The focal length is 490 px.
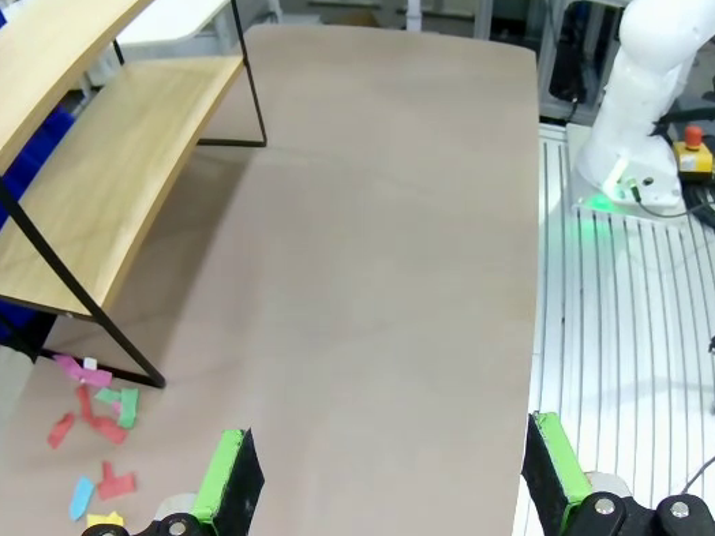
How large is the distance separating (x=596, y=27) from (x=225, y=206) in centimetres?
231.5

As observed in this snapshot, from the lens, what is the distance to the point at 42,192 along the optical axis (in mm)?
490

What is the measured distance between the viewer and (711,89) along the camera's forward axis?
241.3 centimetres

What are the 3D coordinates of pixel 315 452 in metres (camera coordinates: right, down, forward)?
(-0.042, 0.186, 0.477)

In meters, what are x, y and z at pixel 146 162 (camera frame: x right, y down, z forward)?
(-0.229, -0.116, 0.499)

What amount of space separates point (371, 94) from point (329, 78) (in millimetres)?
96

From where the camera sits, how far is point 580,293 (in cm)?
74.0

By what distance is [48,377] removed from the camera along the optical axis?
531mm

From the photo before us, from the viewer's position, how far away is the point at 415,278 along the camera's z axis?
0.59 meters

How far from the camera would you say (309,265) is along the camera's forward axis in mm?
611

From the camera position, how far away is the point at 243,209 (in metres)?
0.67

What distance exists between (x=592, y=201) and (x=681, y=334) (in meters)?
0.29

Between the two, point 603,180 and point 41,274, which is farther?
point 603,180

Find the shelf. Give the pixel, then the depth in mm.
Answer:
(94,169), 503 mm

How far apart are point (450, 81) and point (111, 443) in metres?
0.77

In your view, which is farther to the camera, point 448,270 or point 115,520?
point 448,270

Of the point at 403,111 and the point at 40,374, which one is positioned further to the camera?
the point at 403,111

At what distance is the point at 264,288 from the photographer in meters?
0.59
